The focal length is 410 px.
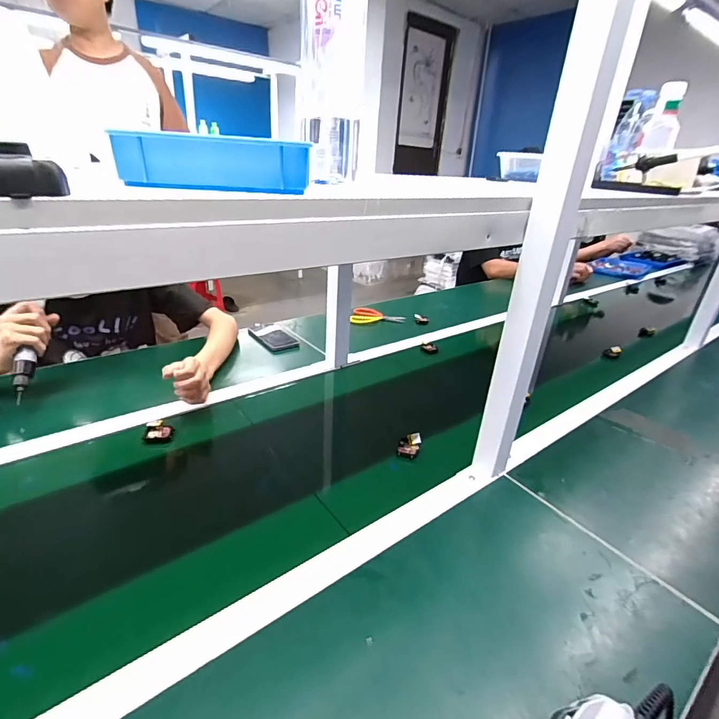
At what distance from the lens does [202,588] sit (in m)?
0.47

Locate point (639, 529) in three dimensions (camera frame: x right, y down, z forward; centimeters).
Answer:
(39.7, 24.2, 58.6)

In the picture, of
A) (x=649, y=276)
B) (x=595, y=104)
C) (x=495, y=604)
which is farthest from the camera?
(x=649, y=276)

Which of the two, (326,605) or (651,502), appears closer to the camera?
(326,605)

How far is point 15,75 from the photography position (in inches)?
48.08

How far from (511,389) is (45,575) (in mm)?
906

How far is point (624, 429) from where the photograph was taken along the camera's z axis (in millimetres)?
822

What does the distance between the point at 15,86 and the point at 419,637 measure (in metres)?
1.75

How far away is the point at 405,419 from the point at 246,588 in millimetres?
621

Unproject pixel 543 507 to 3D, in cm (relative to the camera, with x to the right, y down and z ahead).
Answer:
(27.3, 21.9, 61.0)

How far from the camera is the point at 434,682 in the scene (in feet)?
1.31

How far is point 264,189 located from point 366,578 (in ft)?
1.42

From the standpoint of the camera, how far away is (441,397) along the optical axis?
1.00 metres

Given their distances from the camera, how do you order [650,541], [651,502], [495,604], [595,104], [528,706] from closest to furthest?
1. [528,706]
2. [595,104]
3. [495,604]
4. [650,541]
5. [651,502]

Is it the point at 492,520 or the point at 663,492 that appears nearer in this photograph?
the point at 492,520

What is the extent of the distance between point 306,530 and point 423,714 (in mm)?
228

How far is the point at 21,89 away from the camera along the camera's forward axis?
124.4cm

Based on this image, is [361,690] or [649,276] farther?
[649,276]

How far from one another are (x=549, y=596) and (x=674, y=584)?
17.1cm

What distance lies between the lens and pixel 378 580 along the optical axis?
1.603 ft

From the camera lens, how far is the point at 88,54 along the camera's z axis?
50.27 inches

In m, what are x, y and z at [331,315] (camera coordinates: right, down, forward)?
(-0.061, -0.098, 0.911)

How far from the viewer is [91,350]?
1.03 meters
